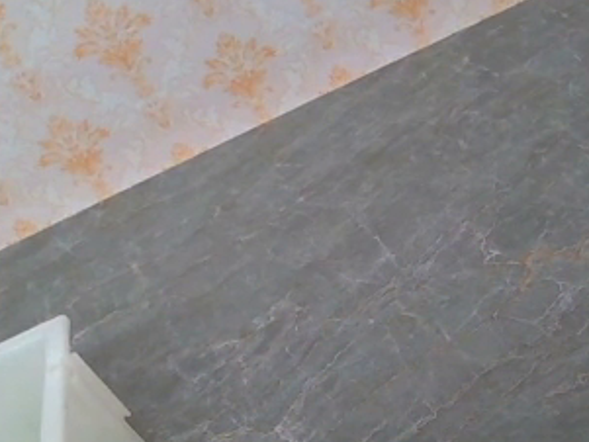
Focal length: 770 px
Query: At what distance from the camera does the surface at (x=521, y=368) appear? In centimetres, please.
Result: 33.6 centimetres
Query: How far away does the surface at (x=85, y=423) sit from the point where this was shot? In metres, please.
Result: 0.338 metres
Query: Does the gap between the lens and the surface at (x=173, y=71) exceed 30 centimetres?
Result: Yes
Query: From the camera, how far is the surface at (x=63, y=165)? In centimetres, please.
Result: 62.6 centimetres
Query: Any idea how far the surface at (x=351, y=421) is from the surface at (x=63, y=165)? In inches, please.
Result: 14.5 inches
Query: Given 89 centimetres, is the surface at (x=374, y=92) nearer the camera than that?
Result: Yes
